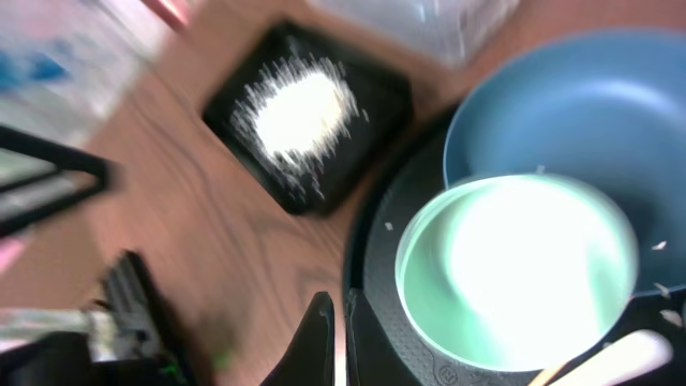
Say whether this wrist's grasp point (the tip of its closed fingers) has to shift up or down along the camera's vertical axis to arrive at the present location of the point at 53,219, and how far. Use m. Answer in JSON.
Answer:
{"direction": "up", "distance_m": 0.022}

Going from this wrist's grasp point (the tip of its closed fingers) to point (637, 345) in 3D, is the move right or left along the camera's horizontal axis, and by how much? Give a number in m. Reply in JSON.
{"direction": "right", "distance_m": 0.203}

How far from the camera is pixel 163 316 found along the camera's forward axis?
43.5cm

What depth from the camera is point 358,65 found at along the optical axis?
0.429 meters

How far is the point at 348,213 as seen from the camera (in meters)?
0.377

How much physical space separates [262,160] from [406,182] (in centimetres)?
20.1

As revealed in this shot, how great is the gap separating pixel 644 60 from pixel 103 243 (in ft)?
2.311

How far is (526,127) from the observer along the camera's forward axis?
0.319 metres

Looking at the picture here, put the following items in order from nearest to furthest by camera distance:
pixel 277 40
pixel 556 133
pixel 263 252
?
pixel 556 133 → pixel 263 252 → pixel 277 40

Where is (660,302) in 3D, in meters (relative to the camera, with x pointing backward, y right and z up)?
(-0.240, 0.223, -0.078)

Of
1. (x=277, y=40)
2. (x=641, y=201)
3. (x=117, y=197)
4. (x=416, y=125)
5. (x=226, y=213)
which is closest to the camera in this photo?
(x=641, y=201)

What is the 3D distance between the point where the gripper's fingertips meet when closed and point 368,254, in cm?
25.6

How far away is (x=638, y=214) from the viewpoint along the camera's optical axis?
26.2cm

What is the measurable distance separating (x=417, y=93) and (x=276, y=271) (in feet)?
0.842

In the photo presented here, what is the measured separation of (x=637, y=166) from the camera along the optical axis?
10.66 inches

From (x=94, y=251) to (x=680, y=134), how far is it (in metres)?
0.732

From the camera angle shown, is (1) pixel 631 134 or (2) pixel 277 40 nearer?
(1) pixel 631 134

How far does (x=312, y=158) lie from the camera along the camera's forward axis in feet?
1.382

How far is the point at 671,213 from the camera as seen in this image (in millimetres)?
251

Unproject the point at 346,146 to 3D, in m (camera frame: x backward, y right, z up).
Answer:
(-0.407, 0.008, 0.053)

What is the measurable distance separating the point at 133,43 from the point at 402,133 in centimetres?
60.4

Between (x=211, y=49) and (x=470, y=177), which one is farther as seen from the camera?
(x=211, y=49)

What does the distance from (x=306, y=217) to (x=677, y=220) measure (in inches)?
12.60

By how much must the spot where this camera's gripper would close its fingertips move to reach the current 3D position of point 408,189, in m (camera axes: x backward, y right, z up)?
(-0.258, 0.070, 0.037)

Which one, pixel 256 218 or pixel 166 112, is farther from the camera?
pixel 166 112

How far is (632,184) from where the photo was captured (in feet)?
0.880

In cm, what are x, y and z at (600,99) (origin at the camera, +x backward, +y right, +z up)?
(-29.1, 22.1, 7.8)
